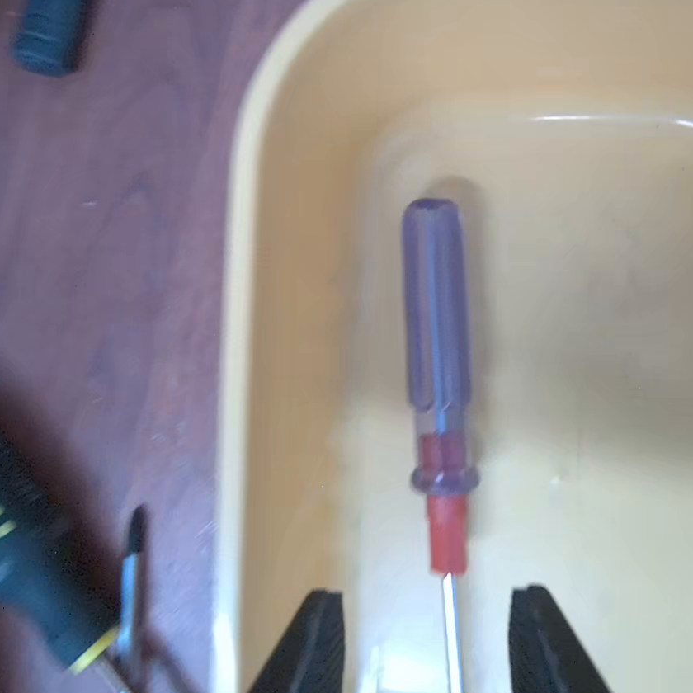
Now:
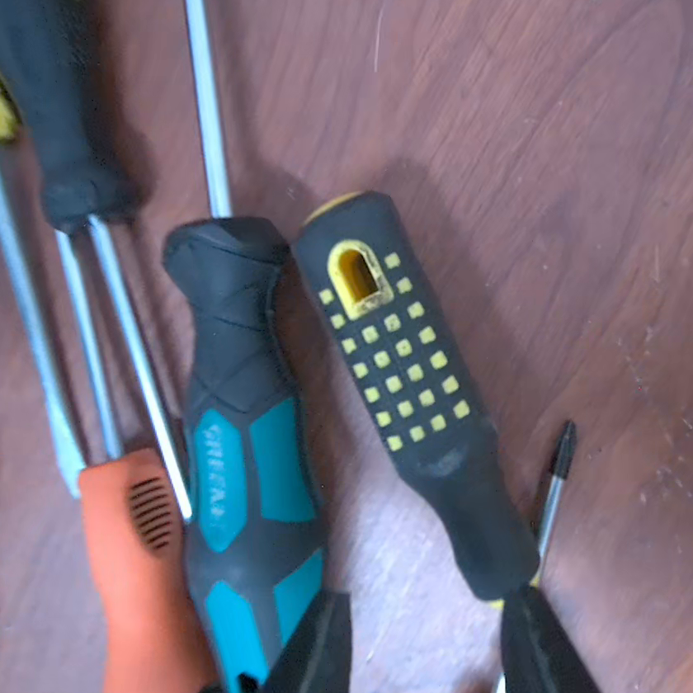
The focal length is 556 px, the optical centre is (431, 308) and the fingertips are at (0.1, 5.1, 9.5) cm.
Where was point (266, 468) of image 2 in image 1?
out of view
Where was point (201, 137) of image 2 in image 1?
out of view
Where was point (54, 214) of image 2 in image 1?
out of view
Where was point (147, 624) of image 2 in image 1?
out of view
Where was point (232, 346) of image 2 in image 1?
out of view
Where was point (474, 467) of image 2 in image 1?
[22, 569]
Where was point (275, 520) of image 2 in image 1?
out of view
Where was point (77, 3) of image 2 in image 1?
out of view
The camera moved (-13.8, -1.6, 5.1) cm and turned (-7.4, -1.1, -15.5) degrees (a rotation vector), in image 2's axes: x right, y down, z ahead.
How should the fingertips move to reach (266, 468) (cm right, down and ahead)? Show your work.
In image 1: out of view, so can't triangulate
Depth ~ 12.1 cm
Right of the camera ~ -3.6 cm
Down from the camera ~ 3.3 cm
Offset = (right, down, depth) - fingertips = (-3.6, 3.3, 12.1) - (0.1, 5.1, 9.5) = (-3.7, -1.8, 2.6) cm
Between the fingers? no
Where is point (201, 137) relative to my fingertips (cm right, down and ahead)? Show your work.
In image 1: out of view, so can't triangulate
Depth ~ 13.2 cm
Right of the camera ~ -5.4 cm
Down from the camera ~ -3.8 cm
Offset = (right, down, depth) - fingertips = (-5.4, -3.8, 13.2) - (0.1, 5.1, 9.5) = (-5.5, -8.9, 3.7) cm
Between the fingers? no
